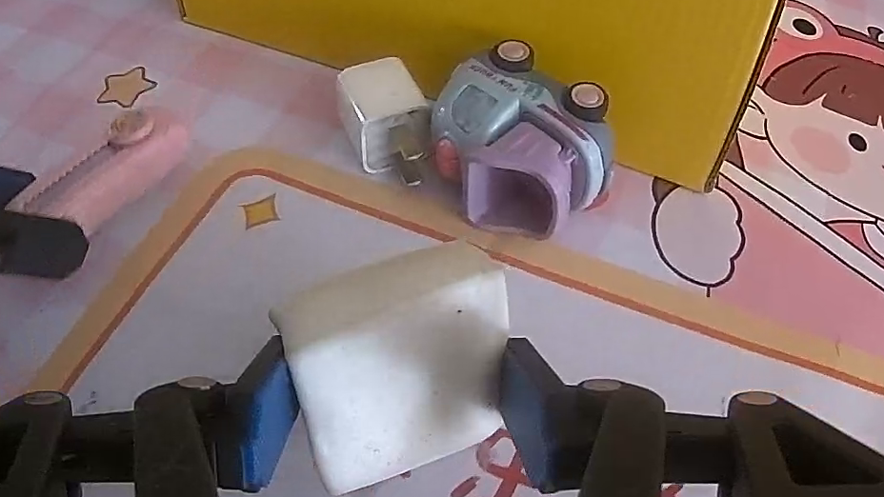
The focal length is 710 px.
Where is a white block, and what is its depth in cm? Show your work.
Position in the image: (391, 348)
Endpoints: (299, 397), (508, 332)
Size in the image = √((508 − 299)² + (397 − 332)²) = 219 px
Actual size ≈ 4.2 cm
Distance = focal length × actual size / size in the image = 710 × 4.2 / 219 = 13.6 cm
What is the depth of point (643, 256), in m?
0.224
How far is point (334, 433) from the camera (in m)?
0.131
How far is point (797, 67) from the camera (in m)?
0.291
